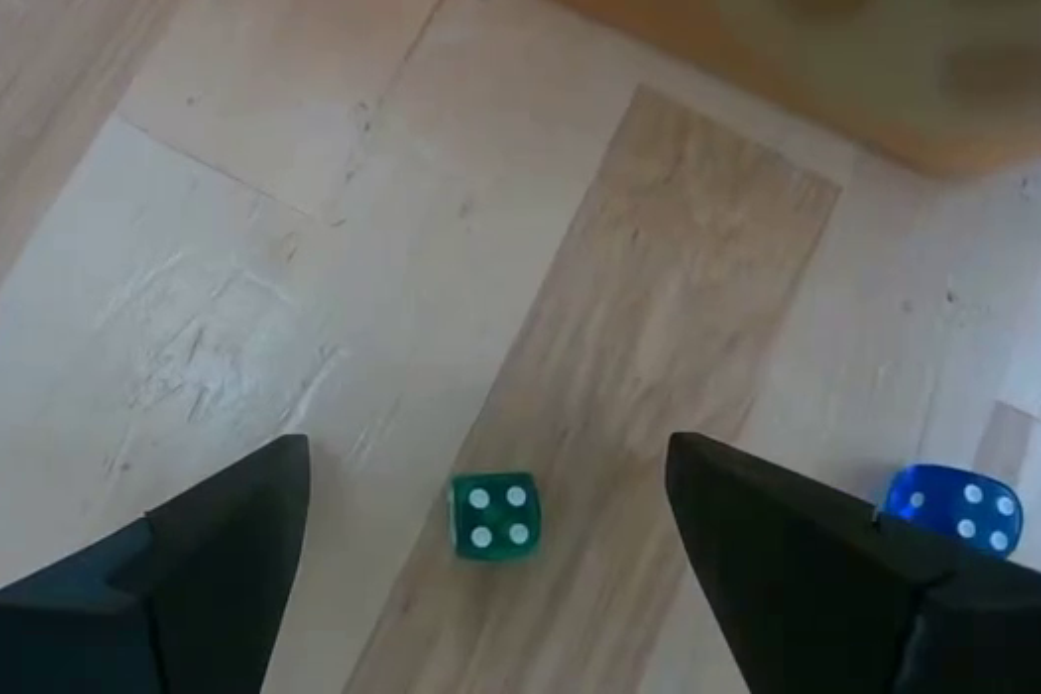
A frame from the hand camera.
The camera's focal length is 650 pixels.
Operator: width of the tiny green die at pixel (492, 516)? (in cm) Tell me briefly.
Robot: Something like 1.4 cm.
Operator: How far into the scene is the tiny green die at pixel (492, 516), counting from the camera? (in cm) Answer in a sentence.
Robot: It's about 10.2 cm away.
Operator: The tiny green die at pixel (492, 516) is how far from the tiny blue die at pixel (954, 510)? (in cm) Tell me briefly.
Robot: Estimated: 7.9 cm.
